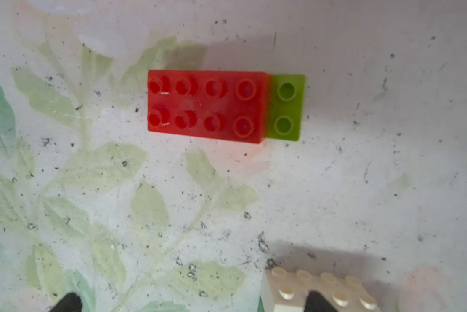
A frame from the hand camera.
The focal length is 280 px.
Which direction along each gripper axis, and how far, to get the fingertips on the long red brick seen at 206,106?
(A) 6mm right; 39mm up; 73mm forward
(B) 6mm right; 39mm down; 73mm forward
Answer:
(A) 6mm right; 39mm up; 73mm forward
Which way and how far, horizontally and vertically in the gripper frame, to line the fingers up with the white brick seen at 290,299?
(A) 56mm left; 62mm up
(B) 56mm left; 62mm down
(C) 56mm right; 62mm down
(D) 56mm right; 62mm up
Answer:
(C) 56mm right; 62mm down
